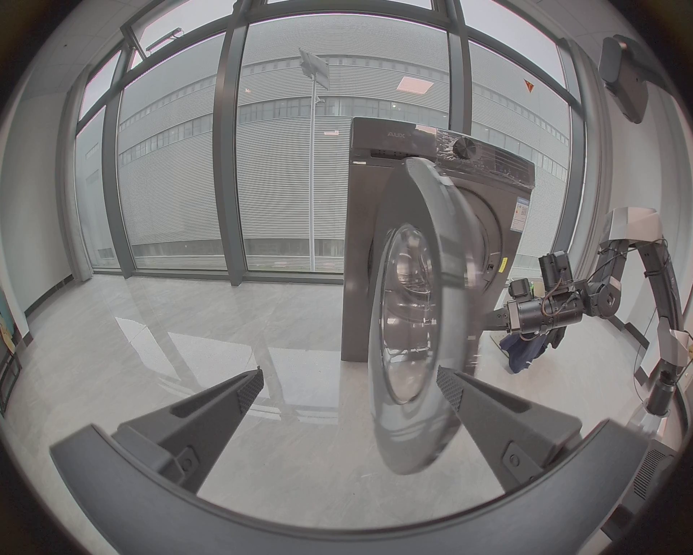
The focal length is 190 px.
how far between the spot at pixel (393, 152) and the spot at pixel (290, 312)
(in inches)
approximately 36.5 in

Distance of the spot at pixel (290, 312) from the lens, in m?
approximately 1.044 m

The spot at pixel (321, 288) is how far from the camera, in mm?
approximately 1297 mm

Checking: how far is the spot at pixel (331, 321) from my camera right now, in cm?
approximately 99.2 cm

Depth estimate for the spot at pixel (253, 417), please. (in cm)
approximately 49.8 cm

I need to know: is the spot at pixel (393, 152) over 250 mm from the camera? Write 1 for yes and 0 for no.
1

